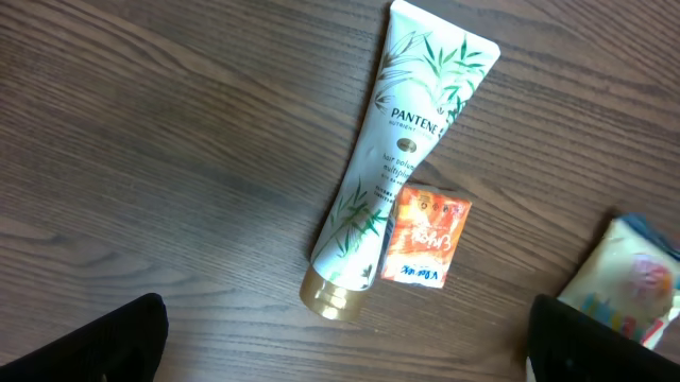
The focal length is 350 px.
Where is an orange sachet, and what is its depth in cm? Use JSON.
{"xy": [427, 237], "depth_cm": 25.1}
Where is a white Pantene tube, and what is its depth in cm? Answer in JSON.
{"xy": [400, 170], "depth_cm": 21.3}
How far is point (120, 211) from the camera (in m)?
0.25
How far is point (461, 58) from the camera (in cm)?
21.6
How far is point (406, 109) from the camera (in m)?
0.21
